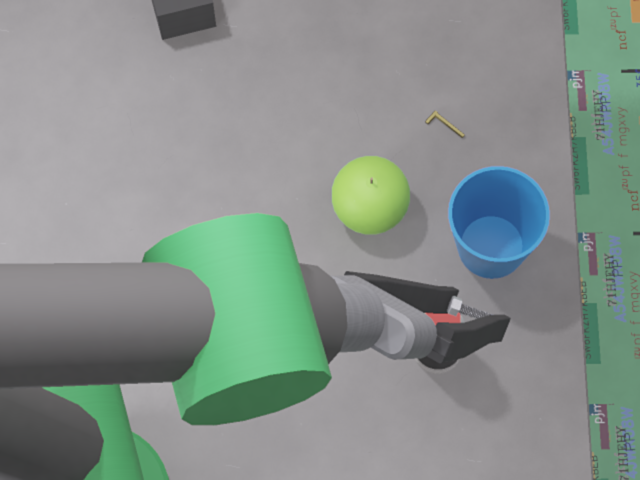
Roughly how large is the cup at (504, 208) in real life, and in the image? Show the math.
Physical span ≈ 9.0 cm
Edges: (459, 254), (533, 180)
Span in the image = √((533 - 459)² + (254 - 180)²) = 105 px
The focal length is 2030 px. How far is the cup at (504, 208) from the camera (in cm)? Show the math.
Depth = focal length × physical span / span in the image = 2030 × 9.0 / 105 = 174.0 cm
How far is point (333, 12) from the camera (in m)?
1.887
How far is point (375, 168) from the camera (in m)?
1.770
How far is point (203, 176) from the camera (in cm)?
183.6
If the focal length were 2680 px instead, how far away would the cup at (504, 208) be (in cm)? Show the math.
Depth = focal length × physical span / span in the image = 2680 × 9.0 / 105 = 229.7 cm
